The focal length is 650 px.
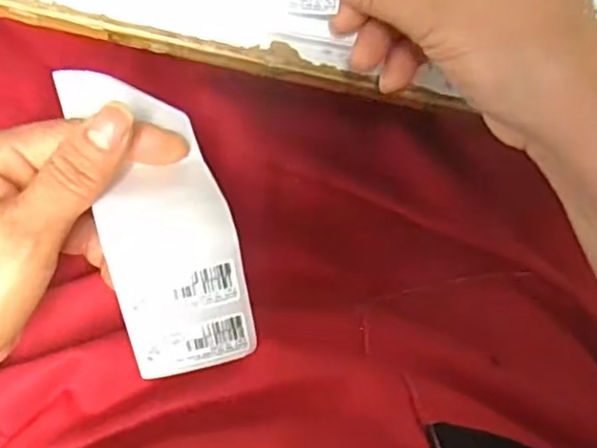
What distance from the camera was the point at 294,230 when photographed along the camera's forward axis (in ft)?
1.33

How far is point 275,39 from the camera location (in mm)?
305

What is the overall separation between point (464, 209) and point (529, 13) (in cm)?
16.5

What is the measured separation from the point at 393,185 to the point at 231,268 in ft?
0.54

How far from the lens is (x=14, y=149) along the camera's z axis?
0.24 metres

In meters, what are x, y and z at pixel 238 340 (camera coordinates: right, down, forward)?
(-0.026, 0.050, 0.276)

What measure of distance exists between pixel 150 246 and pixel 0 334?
0.06 m

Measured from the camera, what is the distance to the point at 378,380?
28.0 centimetres

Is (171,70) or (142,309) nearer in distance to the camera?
(142,309)

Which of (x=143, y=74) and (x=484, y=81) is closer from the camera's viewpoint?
(x=484, y=81)

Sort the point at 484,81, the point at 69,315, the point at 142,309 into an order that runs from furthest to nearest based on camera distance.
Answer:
the point at 69,315 → the point at 142,309 → the point at 484,81

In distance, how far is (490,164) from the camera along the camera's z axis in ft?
1.25

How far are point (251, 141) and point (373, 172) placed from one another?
8.0 centimetres

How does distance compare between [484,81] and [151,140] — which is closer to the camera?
[484,81]

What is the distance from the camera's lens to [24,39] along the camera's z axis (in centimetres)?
36.9

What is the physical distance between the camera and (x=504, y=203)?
371 millimetres

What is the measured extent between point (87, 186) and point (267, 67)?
0.12 m

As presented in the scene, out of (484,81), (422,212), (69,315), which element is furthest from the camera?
(422,212)

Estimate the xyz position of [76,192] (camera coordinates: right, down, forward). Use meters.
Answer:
(-0.080, -0.011, 0.232)

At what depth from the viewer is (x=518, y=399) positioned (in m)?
0.31

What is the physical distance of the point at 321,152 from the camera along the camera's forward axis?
0.42m

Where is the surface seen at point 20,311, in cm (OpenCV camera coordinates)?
(-9.9, 3.1, 22.7)

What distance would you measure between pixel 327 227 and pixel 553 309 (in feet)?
0.44
